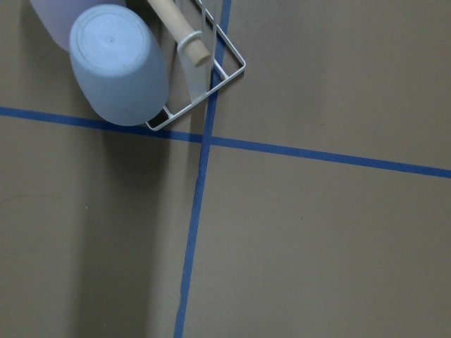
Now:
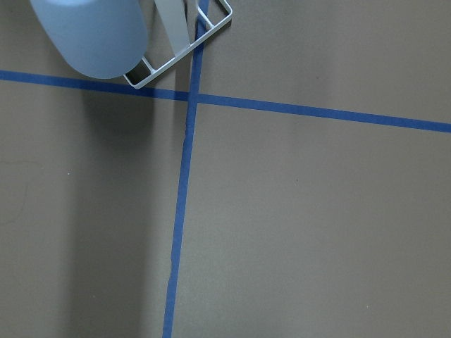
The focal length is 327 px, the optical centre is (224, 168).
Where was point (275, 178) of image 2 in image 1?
[281, 216]
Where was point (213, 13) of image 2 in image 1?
[228, 64]
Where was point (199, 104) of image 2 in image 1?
[212, 146]
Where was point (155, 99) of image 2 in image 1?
[171, 140]
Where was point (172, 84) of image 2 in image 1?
[187, 127]
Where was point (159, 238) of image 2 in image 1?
[170, 271]
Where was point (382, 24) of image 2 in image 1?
[382, 76]
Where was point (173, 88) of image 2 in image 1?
[188, 130]
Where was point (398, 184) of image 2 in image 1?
[396, 224]
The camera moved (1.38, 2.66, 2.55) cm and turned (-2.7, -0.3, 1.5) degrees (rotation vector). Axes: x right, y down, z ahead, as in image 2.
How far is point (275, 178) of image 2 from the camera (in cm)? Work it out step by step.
In image 1: (281, 216)
Lens distortion: small
Without the rotation = (281, 216) rotated by (2.7, 0.3, -1.5) degrees = (283, 199)
Disparity in y = 199 − 178 = 21 px
Pixels from centre = 199 − 168 = 31 px
Depth = (focal length × move down − pixels from centre × move ahead) ÷ disparity = (327 × 2.66 − 31 × 2.55) ÷ 21 = (869.82 − 79.05) ÷ 21 = 790.77 ÷ 21 = 37.7 cm
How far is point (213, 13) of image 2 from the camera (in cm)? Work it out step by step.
In image 1: (228, 64)
Lens distortion: small
Without the rotation = (228, 64) rotated by (2.7, 0.3, -1.5) degrees = (227, 47)
Disparity in y = 47 − 13 = 34 px
Pixels from centre = 47 − 168 = -121 px
Depth = (focal length × move down − pixels from centre × move ahead) ÷ disparity = (327 × 2.66 − (-121) × 2.55) ÷ 34 = (869.82 − (-308.55)) ÷ 34 = 1178.37 ÷ 34 = 34.7 cm
